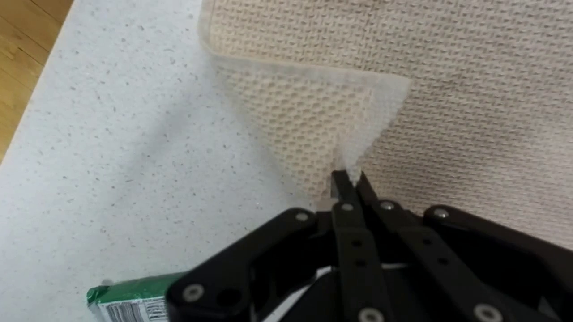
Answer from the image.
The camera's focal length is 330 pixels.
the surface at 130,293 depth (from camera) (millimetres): 289
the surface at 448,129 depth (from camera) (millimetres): 210
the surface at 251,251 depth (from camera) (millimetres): 100
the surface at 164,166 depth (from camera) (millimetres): 252
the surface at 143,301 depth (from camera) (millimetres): 284
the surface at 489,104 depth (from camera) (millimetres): 201
